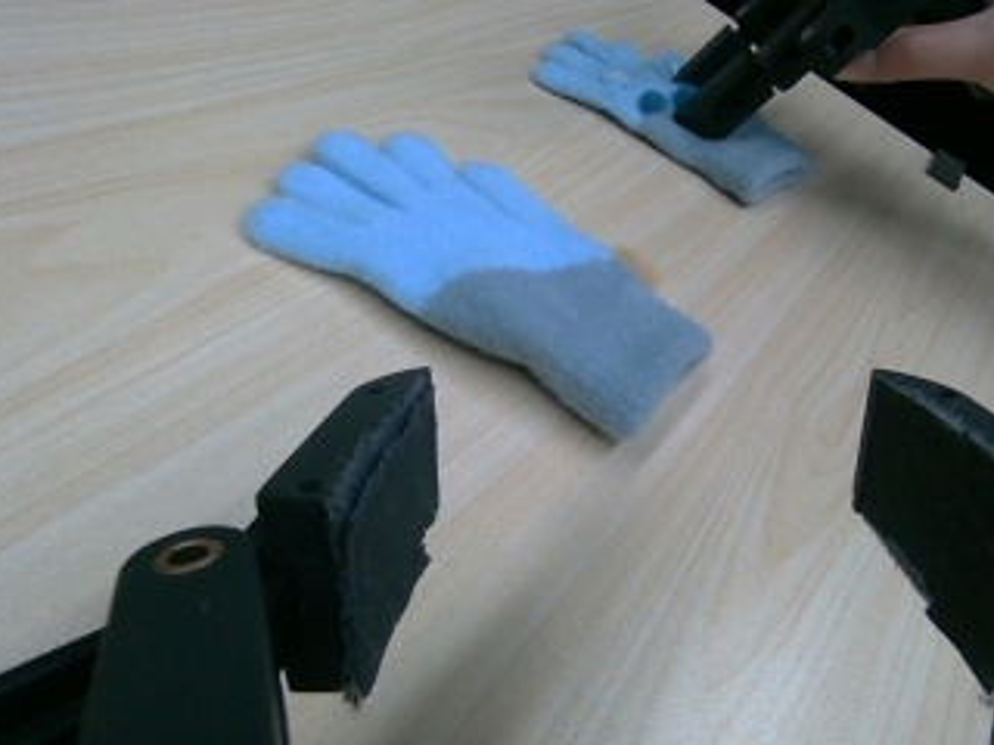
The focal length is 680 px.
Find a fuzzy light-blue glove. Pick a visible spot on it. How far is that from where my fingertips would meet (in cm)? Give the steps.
Where the fingertips would meet: at (648, 417), depth: about 11.4 cm
Fuzzy light-blue glove: at (433, 228), depth: about 20.0 cm
Ahead = object depth - fingertip depth = 20.0 - 11.4 = 8.6 cm
Right of the fingertips: about -5.6 cm
Down from the fingertips: about -5.0 cm
Distance = sqrt(ahead^2 + right^2 + down^2) = sqrt(8.6^2 + (-5.6)^2 + (-5.0)^2) = 11.4 cm
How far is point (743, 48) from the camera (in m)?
0.30
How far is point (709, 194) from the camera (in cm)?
29.1
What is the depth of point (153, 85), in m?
0.21
